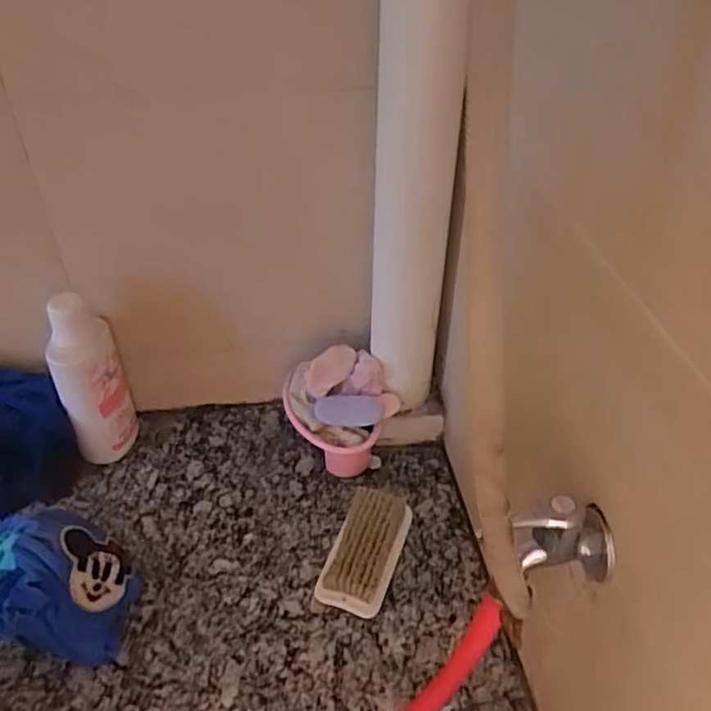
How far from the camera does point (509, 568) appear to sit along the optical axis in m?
0.388

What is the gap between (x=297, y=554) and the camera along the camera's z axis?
27.28 inches

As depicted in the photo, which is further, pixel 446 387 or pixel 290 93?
pixel 446 387

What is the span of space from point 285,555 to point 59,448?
0.913 feet

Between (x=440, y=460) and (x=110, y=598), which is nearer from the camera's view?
(x=110, y=598)

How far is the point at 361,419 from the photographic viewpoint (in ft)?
2.398

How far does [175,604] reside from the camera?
0.645 meters

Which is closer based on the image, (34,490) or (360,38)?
(360,38)

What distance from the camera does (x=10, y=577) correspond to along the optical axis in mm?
580

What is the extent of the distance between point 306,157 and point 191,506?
402 mm

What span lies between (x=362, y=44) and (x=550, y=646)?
0.522 meters

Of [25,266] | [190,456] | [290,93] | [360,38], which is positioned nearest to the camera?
[360,38]

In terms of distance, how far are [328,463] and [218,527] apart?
0.146m

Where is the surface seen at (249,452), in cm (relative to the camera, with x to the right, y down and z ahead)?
(-13.0, 11.9, 79.8)

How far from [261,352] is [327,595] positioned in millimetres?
303

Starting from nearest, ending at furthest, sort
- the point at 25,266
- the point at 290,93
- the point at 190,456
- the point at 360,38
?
the point at 360,38 → the point at 290,93 → the point at 25,266 → the point at 190,456

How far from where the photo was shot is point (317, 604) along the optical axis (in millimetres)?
649

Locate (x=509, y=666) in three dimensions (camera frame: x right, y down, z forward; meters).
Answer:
(0.143, 0.288, 0.604)

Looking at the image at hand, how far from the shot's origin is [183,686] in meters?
0.586

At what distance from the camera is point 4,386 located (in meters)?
0.725

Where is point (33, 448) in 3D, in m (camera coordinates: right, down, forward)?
(-0.348, 0.100, 0.705)

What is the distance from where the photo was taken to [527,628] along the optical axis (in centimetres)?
56.0

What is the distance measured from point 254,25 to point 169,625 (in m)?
0.554
